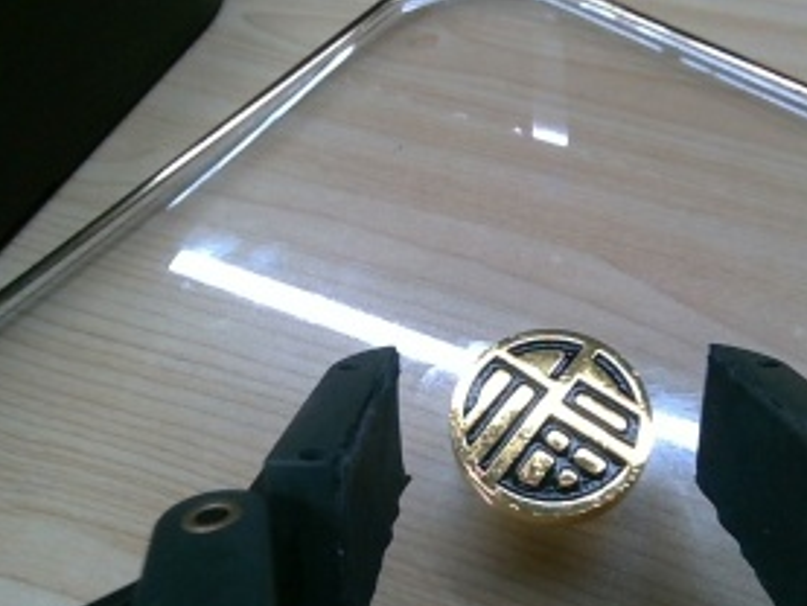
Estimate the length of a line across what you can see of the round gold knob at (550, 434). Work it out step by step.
Physical size ≈ 3.5 cm
Opposite edges: (550, 330), (550, 520)
Size in the image = 520 - 330 = 190 px
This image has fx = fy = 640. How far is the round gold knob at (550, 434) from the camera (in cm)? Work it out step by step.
Depth = focal length · physical size / size in the image = 640 · 3.5 / 190 = 11.8 cm
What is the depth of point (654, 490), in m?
0.125
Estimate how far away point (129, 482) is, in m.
0.131
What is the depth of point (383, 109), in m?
0.181
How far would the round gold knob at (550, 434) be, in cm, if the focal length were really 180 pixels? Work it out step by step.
Depth = focal length · physical size / size in the image = 180 · 3.5 / 190 = 3.3 cm
